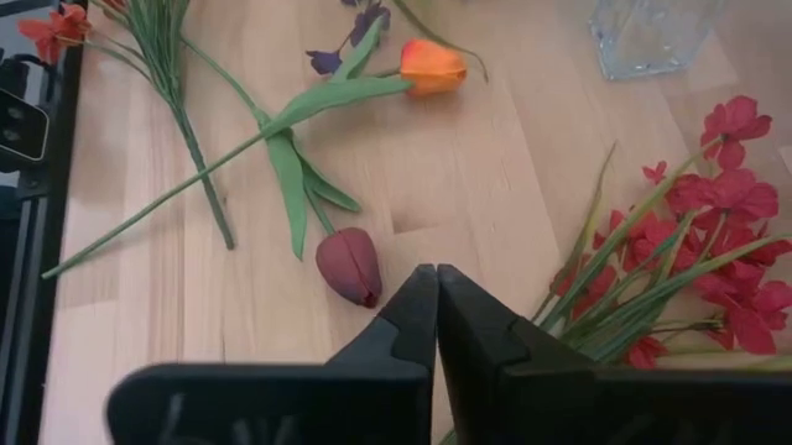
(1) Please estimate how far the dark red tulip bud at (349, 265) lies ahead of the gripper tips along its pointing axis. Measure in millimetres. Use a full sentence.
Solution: Moving straight along its axis, the tool tip reaches the level of the dark red tulip bud at (349, 265) after 91 mm.
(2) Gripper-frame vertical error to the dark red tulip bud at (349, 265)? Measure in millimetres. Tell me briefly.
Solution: Move the gripper 40 mm down.
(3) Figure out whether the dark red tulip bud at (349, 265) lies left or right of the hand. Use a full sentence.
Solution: In this image, the dark red tulip bud at (349, 265) sits on the gripper's left.
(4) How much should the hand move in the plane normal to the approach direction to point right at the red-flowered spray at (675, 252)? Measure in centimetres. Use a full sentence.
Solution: It's 13.4 cm to the right and 3.3 cm down in the gripper's frame.
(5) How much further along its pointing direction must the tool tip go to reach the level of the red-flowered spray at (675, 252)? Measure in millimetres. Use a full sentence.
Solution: Moving straight along its axis, the tool tip reaches the level of the red-flowered spray at (675, 252) after 91 mm.
